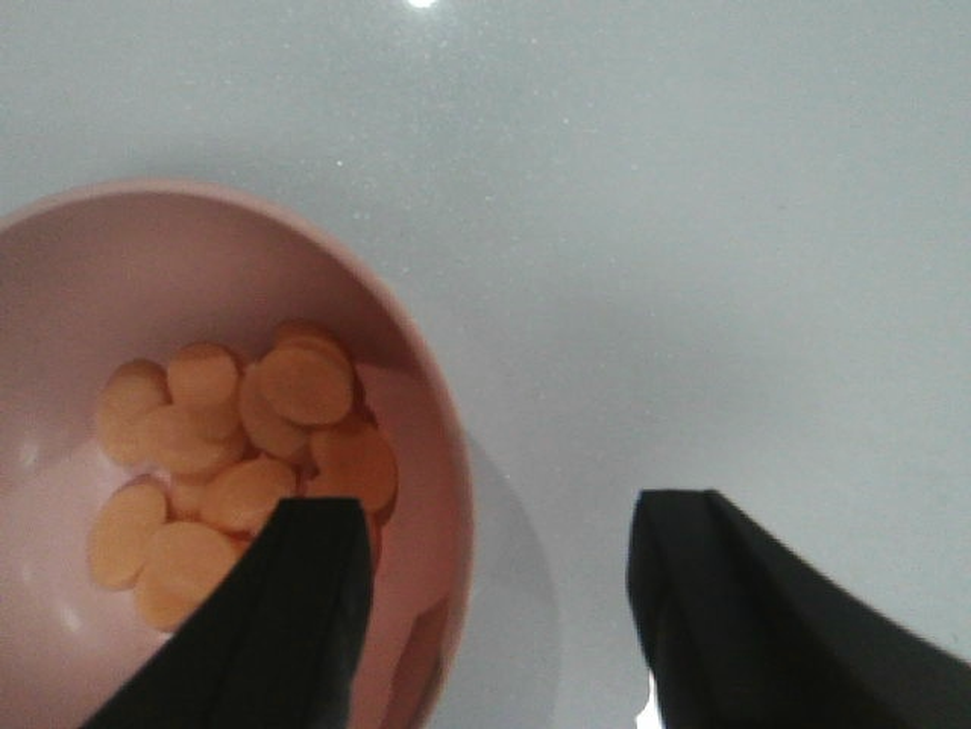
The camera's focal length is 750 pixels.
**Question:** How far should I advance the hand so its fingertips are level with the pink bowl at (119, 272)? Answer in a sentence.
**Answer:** Depth-wise, along the approach, the pink bowl at (119, 272) lies in front of the fingers by 6.9cm.

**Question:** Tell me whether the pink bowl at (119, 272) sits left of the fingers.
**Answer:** yes

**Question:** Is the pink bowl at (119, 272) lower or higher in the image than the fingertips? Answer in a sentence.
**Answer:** The pink bowl at (119, 272) is higher in the image.

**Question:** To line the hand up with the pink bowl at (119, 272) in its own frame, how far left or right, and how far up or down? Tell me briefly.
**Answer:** It's 8.6cm to the left and 2.6cm up.

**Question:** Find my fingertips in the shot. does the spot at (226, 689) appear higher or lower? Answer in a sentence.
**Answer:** In the shot, the spot at (226, 689) appears lower than the fingertips.

